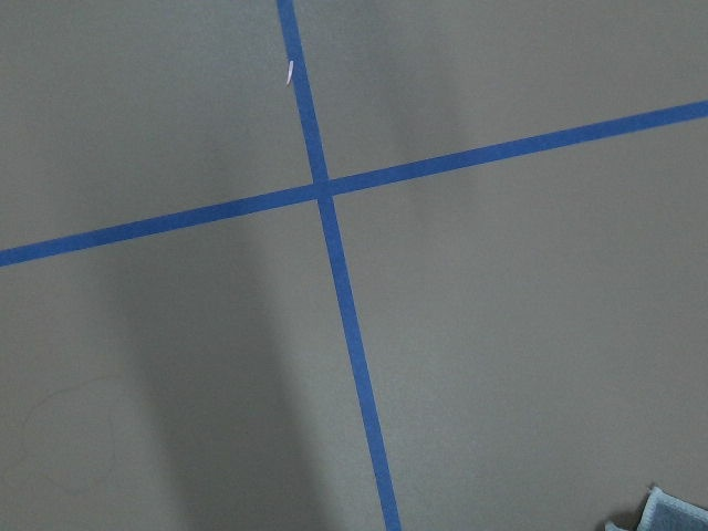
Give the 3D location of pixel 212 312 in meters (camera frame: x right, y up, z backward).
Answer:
(-0.092, -0.031, -0.330)

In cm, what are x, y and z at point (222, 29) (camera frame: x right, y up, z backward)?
(-8.3, 14.6, -31.9)

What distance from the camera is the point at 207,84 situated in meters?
0.321

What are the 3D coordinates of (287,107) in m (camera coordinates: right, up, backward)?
(-0.043, 0.098, -0.322)

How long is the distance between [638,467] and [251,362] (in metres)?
0.263

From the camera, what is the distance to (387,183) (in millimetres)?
324

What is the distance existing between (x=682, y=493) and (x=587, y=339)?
4.82 inches

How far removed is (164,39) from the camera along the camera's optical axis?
0.319m

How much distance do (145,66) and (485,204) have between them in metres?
0.230

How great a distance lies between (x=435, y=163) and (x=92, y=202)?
0.219m

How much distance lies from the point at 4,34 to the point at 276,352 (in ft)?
0.864

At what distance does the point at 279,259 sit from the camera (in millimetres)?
328

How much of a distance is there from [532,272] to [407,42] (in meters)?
0.165

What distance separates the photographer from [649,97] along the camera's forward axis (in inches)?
12.61

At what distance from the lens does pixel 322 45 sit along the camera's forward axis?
319 mm

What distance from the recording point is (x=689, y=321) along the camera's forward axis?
329 mm

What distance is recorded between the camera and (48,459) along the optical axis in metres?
0.337

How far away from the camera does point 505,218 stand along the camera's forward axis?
325mm
